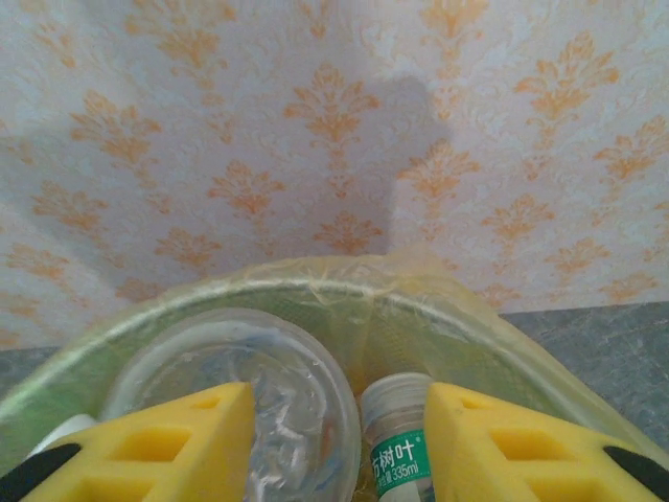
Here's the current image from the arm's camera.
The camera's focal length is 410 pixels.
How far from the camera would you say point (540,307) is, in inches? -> Approximately 17.9 inches
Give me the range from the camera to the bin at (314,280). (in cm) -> Approximately 17.5 centimeters
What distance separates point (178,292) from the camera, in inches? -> Approximately 7.2 inches
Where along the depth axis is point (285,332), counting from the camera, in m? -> Approximately 0.164 meters
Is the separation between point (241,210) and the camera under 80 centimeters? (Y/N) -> Y
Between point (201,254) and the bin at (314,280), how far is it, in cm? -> Approximately 22.3 centimeters
